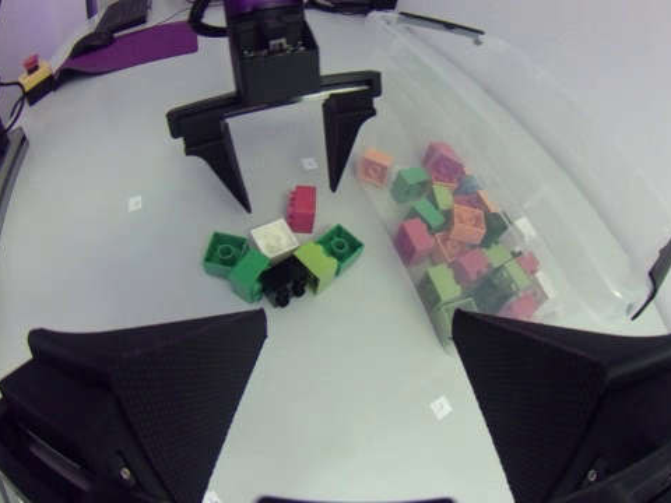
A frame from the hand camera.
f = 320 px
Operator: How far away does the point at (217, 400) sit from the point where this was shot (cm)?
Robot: 7 cm
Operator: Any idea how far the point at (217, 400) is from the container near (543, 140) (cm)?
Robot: 34 cm
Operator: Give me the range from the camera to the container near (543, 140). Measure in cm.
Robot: 26 cm
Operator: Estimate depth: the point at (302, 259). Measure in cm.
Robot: 25 cm
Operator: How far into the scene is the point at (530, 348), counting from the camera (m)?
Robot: 0.06 m
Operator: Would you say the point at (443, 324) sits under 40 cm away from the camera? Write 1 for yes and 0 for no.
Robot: 1
